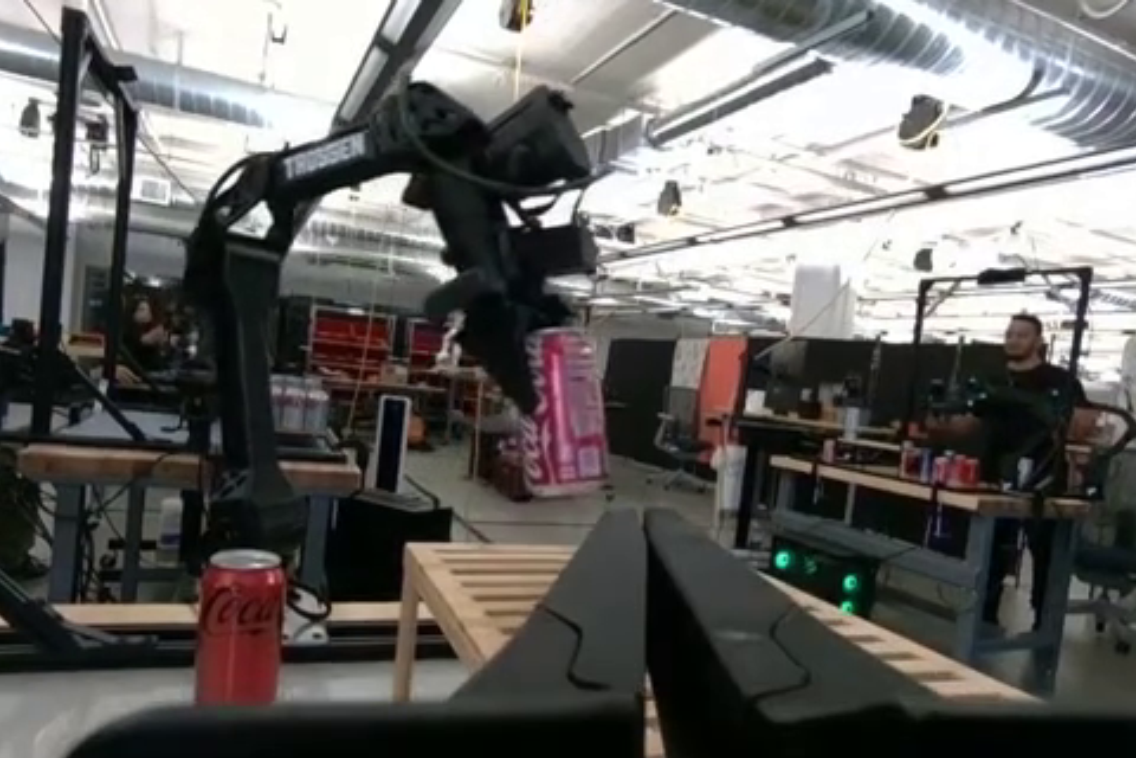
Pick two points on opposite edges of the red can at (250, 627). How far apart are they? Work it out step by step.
Actual span ≈ 6.0 cm
Endpoints: (200, 624), (280, 630)
Apparent span = sqrt((280 - 200)^2 + (630 - 624)^2) = 80 px
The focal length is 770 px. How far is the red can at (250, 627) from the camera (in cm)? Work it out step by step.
Distance = focal length * actual span / apparent span = 770 * 6.0 / 80 = 57.8 cm
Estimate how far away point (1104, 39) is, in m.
3.046
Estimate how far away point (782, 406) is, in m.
4.024
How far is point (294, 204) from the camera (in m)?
0.719
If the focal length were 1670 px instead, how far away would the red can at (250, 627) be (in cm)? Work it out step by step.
Distance = focal length * actual span / apparent span = 1670 * 6.0 / 80 = 125.2 cm
